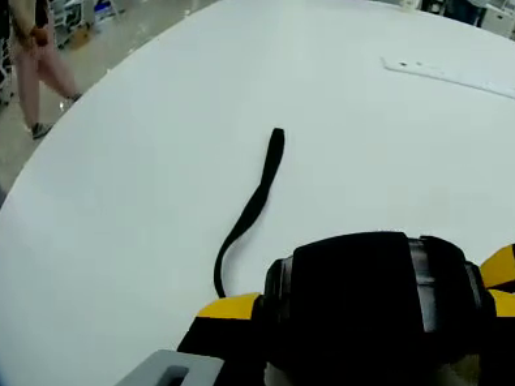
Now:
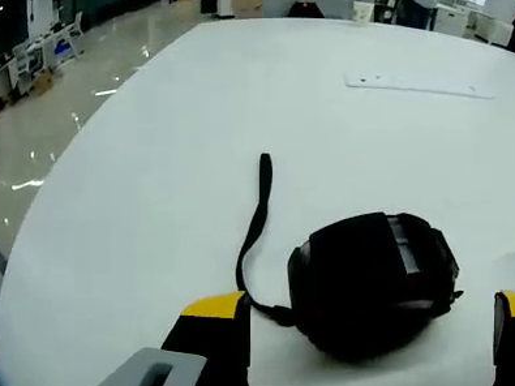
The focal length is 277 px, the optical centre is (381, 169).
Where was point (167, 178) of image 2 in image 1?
[169, 142]
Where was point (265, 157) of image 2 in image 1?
[278, 132]
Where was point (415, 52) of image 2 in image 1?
[460, 46]
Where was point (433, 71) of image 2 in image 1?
[477, 67]
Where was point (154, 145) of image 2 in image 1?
[164, 106]
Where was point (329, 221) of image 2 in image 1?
[337, 217]
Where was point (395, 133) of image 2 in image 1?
[430, 126]
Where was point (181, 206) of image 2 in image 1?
[176, 176]
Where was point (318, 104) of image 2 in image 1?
[349, 84]
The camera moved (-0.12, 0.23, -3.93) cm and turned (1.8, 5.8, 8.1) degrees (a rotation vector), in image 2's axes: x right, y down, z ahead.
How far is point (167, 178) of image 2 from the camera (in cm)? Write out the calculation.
Same point in image 1: (169, 142)
Lens distortion: too large to triangulate
Depth ~ 22.4 cm
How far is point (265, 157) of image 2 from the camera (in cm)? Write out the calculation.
Same point in image 1: (278, 132)
Lens distortion: too large to triangulate
Depth ~ 26.8 cm
